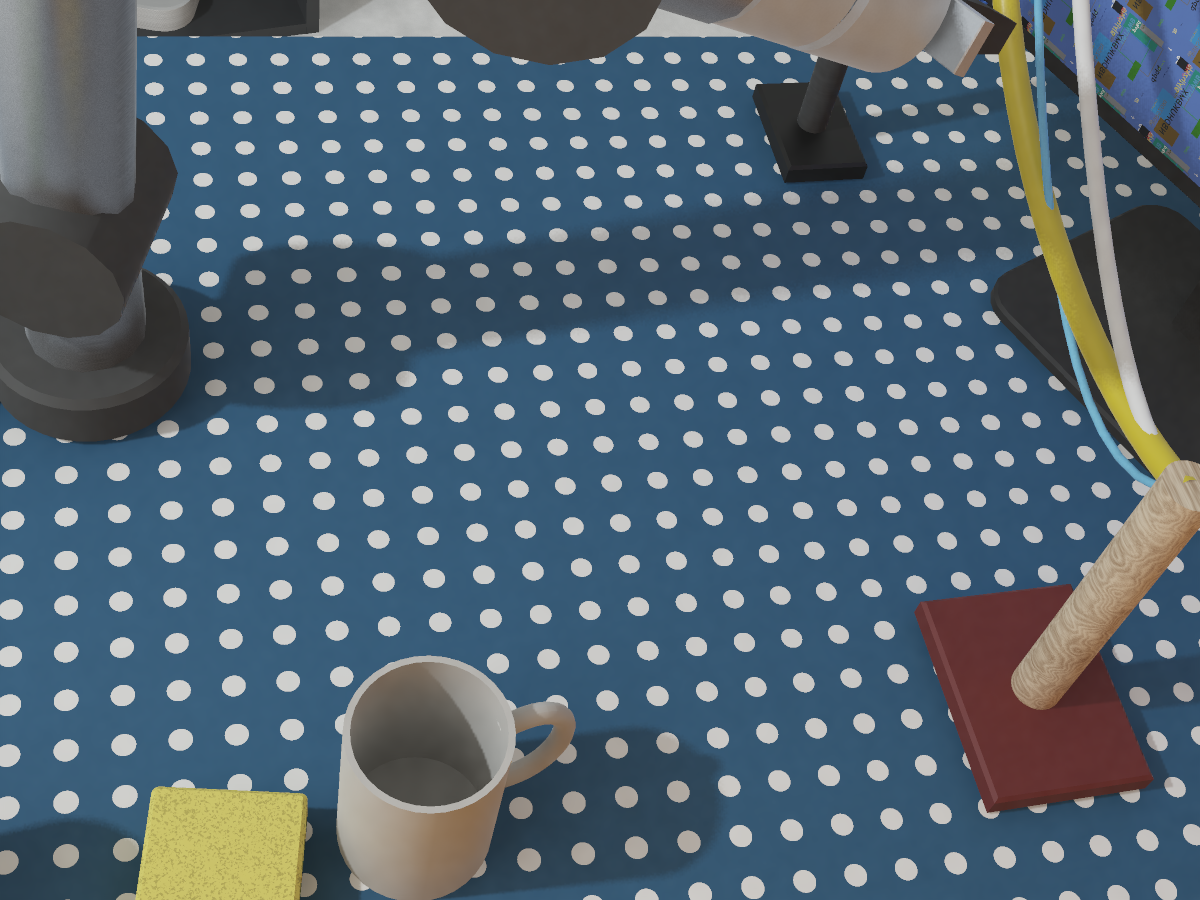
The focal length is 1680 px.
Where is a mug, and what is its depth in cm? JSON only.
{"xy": [431, 760], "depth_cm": 79.7}
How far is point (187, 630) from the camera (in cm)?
82.2
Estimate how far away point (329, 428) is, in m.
0.904
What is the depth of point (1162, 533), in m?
0.722
